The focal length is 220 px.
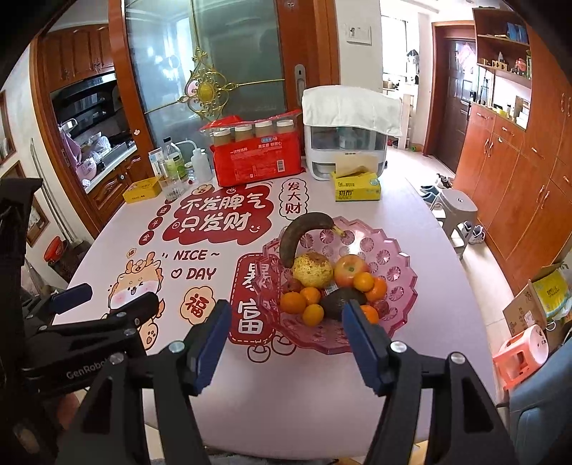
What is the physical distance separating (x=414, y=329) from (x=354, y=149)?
511 millimetres

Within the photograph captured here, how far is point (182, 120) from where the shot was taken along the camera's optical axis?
70.8 cm

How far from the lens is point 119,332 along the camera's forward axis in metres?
0.084

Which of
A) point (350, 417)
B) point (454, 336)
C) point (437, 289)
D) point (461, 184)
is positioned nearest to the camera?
point (350, 417)

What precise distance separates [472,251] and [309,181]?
1552mm

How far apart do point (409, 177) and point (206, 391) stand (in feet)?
8.325

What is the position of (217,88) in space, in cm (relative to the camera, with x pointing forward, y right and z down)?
(62.4, -25.4, -58.3)

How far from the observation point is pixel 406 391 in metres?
0.053

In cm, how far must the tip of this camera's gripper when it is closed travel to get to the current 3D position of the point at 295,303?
21.0

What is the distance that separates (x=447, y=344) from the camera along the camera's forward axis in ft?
0.947

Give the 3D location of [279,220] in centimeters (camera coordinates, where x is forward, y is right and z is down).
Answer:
(56.1, -1.8, -6.5)

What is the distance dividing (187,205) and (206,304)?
39.6 centimetres

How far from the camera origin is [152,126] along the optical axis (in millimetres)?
713

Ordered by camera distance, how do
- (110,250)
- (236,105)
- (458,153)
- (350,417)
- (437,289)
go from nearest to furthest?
1. (350,417)
2. (437,289)
3. (110,250)
4. (236,105)
5. (458,153)

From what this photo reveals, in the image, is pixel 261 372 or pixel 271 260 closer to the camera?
pixel 261 372

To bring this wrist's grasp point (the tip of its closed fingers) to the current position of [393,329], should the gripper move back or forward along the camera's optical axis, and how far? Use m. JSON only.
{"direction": "forward", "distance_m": 0.138}

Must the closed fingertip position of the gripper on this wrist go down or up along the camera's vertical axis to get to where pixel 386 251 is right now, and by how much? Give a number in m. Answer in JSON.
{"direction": "up", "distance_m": 0.027}

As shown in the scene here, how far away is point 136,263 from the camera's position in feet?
1.639

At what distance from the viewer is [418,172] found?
215.3cm

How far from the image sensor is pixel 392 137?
8.866 ft

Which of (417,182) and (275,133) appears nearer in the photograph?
(275,133)

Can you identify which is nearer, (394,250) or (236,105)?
(394,250)

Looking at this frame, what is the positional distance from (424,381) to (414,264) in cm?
42.9

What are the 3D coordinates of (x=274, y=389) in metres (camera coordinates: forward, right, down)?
(0.285, -0.018, 0.221)

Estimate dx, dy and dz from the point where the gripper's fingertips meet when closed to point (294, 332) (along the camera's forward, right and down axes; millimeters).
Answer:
(158, 9, 84)

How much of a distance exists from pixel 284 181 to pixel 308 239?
0.330 metres

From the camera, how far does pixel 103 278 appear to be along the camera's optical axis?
46.8 centimetres
